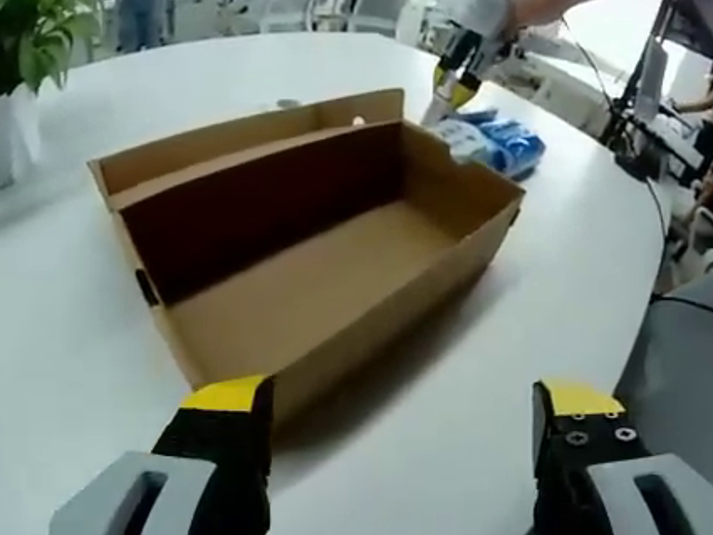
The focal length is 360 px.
Report the depth value at the spot at x=472, y=475. Round it. -> About 20 cm.
Which has the lower depth value, the spot at x=366, y=135 or the spot at x=250, y=337? -> The spot at x=250, y=337.
Which would the camera see as farther away: the spot at x=299, y=306 or the spot at x=208, y=143? -> The spot at x=208, y=143.
Which has the larger depth value, the spot at x=443, y=498 or the spot at x=108, y=249? -> The spot at x=108, y=249.
Estimate the true distance between the spot at x=299, y=306 and the spot at x=472, y=475. Round it. -> About 18 cm.
